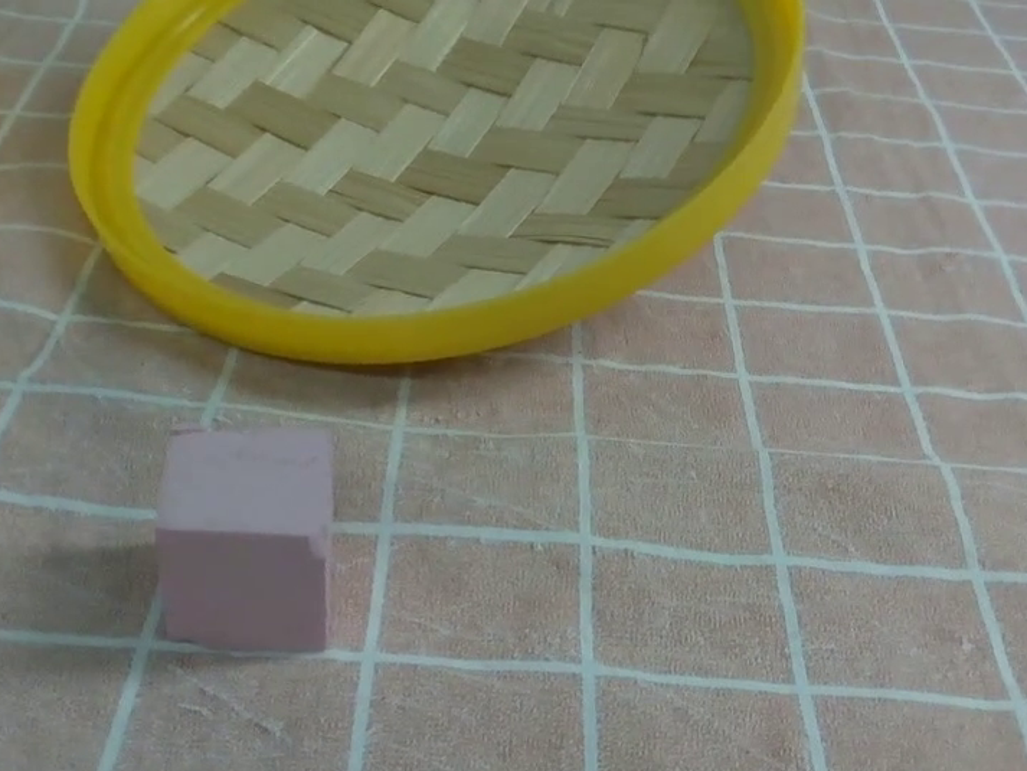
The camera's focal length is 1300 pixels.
Input: To pick up the pink cube, how wide is it across?
Output: Probably around 3.4 centimeters.
Input: distance from camera to the pink cube?
Output: 27.1 centimeters.
